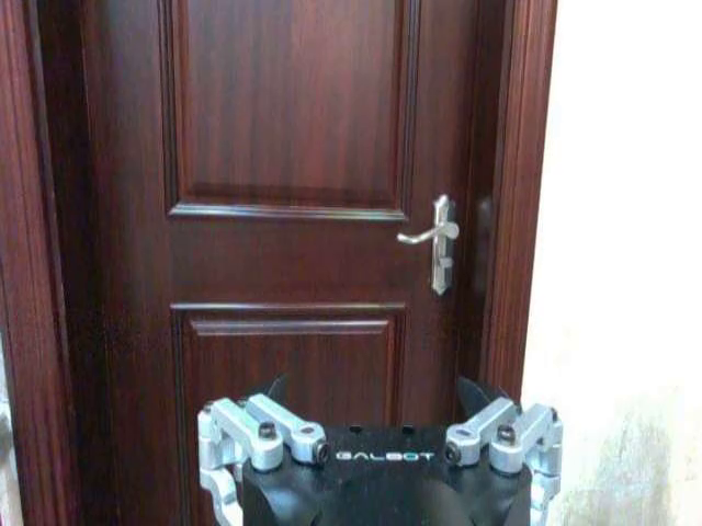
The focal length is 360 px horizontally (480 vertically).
the surface at (x=267, y=311) observed depth (inches) = 27.7
distance camera to the surface at (x=370, y=284) (inches) = 28.3
larger camera distance the surface at (x=541, y=156) or the surface at (x=158, y=424) = surface at (x=158, y=424)
depth to the surface at (x=189, y=329) (inches) = 27.4
straight-line distance the surface at (x=548, y=179) to the surface at (x=189, y=329) (inches) = 27.9
distance from the surface at (x=541, y=156) to the surface at (x=158, y=424) (inches) = 32.2
